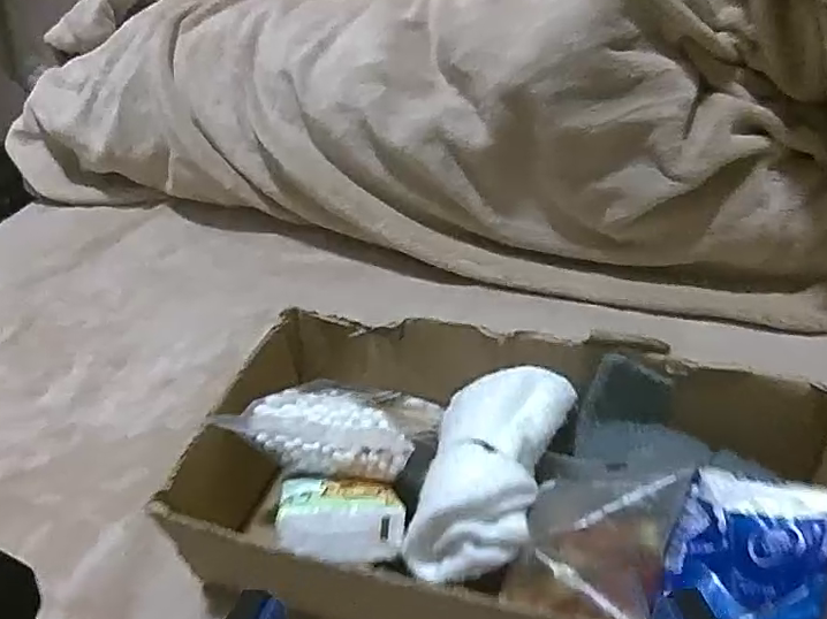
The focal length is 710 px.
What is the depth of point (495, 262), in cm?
44.4
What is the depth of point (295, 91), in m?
0.472
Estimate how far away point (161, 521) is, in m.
0.251
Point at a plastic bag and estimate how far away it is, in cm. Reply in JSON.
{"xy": [323, 426], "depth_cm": 27.9}
